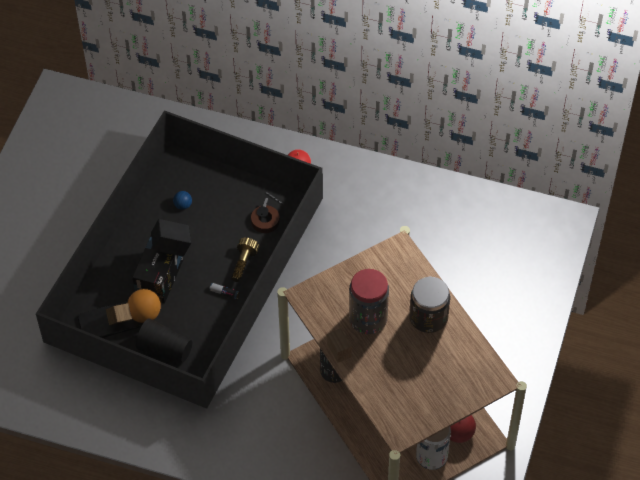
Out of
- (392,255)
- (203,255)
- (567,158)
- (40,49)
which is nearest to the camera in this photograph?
(392,255)

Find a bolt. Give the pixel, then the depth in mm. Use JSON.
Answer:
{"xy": [246, 251], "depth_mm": 3944}

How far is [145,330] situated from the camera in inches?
149.18

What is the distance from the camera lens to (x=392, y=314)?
358.8 cm

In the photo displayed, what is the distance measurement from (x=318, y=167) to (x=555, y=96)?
60.4 centimetres

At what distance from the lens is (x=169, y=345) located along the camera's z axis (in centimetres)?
377.9

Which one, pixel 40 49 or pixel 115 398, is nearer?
pixel 115 398

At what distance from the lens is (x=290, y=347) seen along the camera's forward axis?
384.9cm

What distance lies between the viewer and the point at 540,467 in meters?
4.599

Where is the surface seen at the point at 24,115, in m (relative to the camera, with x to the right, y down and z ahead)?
(-0.704, -0.297, 4.206)

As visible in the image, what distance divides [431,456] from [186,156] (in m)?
0.982

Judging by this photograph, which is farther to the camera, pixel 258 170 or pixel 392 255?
pixel 258 170

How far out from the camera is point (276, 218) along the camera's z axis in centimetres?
401.1

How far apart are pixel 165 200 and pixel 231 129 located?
0.830ft

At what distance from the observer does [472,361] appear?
3526 millimetres

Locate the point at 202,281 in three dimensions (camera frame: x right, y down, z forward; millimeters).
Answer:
(-262, 93, 3941)

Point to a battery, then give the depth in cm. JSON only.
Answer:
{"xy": [224, 291], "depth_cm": 390.6}

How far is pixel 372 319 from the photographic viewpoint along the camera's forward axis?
138.17 inches

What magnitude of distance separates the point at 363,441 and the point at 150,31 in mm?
1285
